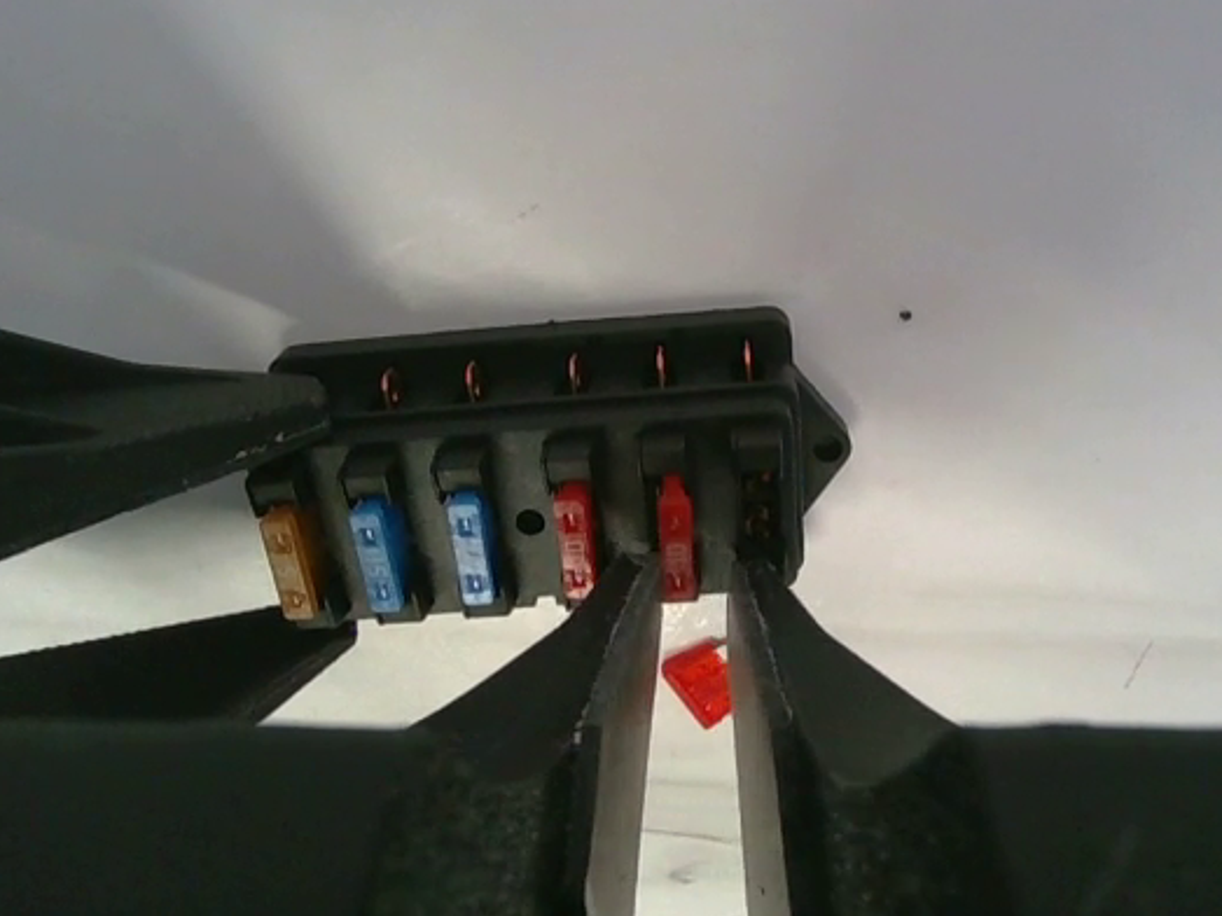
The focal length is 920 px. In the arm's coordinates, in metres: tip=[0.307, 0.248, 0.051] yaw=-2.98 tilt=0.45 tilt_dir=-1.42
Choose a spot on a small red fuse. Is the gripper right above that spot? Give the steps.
Small red fuse: at (695, 674)
Going straight down, the gripper lands at: (677, 546)
Error right in the picture ≈ 0.003 m
Error up in the picture ≈ -0.046 m
Picture right, in the arm's axes = (cos(yaw), sin(yaw)) = (cos(-2.98), sin(-2.98)) = (-0.987, -0.161)
Picture up, in the arm's axes = (-sin(yaw), cos(yaw)) = (0.161, -0.987)
Move = error right × picture right + error up × picture up = 0.003 × (-0.987, -0.161) + (-0.046) × (0.161, -0.987) = (-0.010, 0.045) m
Goal = tip + move = (0.307, 0.248) + (-0.010, 0.045) = (0.297, 0.293) m
Distance to move = √((-0.010)² + 0.045²) = 0.046 m
Lined up (within 0.02 m)? 0.046 ≥ 0.02, so no
